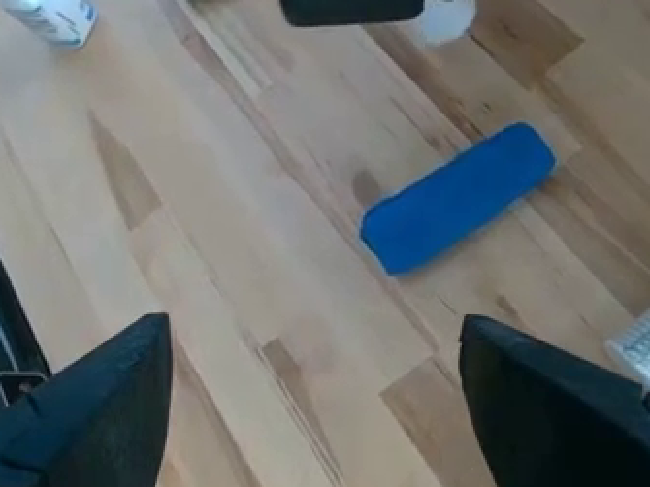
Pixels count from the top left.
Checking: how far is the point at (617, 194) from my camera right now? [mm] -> Roughly 357 mm
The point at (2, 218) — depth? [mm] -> Roughly 477 mm
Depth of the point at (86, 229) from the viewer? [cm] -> Roughly 45 cm
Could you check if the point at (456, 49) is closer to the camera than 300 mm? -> No
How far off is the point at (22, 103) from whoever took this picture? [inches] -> Roughly 20 in
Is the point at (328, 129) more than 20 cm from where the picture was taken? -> Yes
